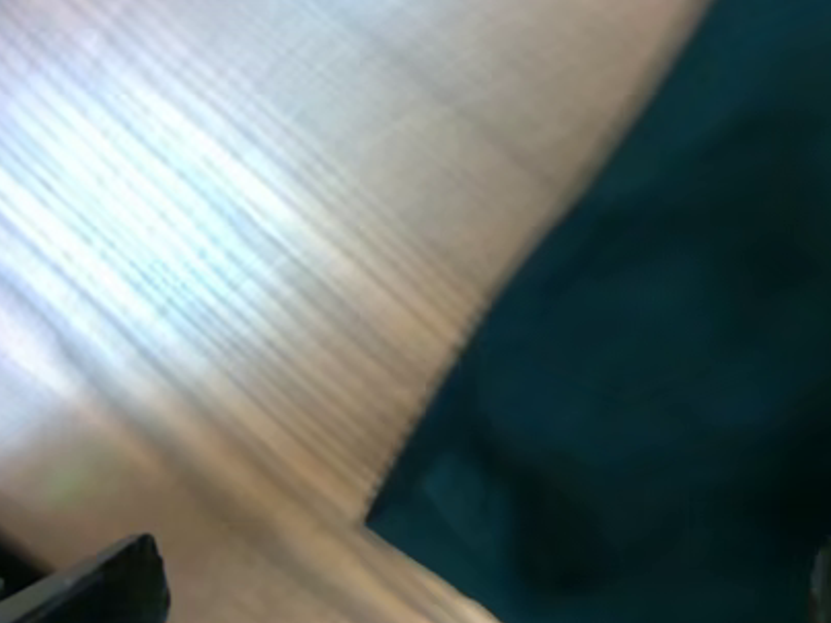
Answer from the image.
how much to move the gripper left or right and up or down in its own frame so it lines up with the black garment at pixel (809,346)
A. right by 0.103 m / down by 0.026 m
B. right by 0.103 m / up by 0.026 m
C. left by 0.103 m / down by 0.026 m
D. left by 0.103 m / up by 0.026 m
A
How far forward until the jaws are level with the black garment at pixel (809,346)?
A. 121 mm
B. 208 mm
A
